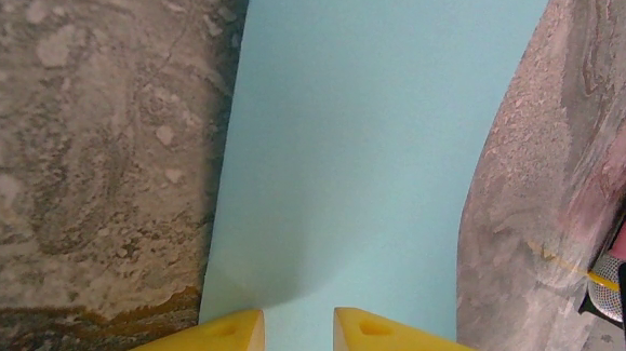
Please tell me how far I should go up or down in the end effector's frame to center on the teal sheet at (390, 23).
2.4 inches up
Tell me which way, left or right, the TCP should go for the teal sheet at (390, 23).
right
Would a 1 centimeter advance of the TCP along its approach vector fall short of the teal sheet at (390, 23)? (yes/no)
yes
